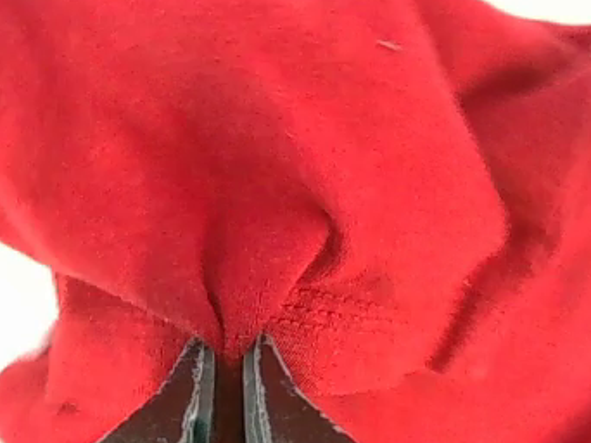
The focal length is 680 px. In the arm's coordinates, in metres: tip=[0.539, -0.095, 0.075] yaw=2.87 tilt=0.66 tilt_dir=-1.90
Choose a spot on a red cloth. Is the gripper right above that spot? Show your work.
Red cloth: pixel (495, 225)
Going straight down, the gripper lands at: (230, 352)
Offset right in the picture ≈ 0.063 m
Offset up in the picture ≈ 0.025 m
Picture right, in the arm's axes = (cos(yaw), sin(yaw)) = (cos(2.87), sin(2.87)) = (-0.963, 0.268)
Picture up, in the arm's axes = (-sin(yaw), cos(yaw)) = (-0.268, -0.963)
Move = offset right × picture right + offset up × picture up = 0.063 × (-0.963, 0.268) + 0.025 × (-0.268, -0.963) = (-0.067, -0.007) m
Goal = tip + move = (0.539, -0.095) + (-0.067, -0.007) = (0.472, -0.102) m
Distance to move = √((-0.067)² + (-0.007)²) = 0.067 m
Lined up (within 0.02 m)? 0.067 ≥ 0.02, so no
